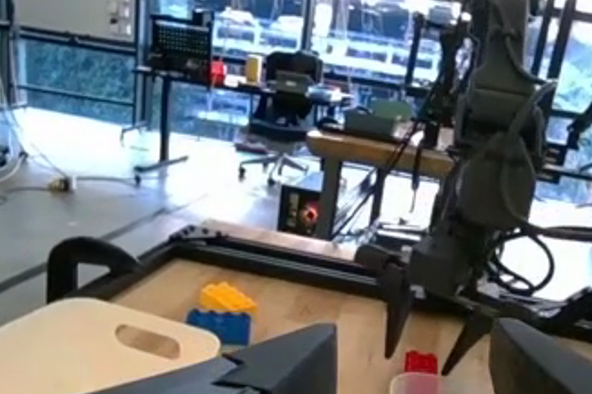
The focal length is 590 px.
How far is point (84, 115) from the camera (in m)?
4.787
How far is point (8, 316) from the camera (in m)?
2.218
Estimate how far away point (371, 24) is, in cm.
419.5
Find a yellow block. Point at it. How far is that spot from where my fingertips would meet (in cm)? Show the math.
Where the fingertips would meet: pixel (414, 348), depth ≈ 11.0 cm
Yellow block: pixel (222, 300), depth ≈ 64.8 cm
Ahead = object depth − fingertip depth = 64.8 − 11.0 = 53.8 cm
Right of the fingertips ≈ -16.2 cm
Down from the fingertips ≈ 4.2 cm
Distance = √(ahead² + right² + down²) = √(53.8² + (-16.2)² + 4.2²) = 56.3 cm
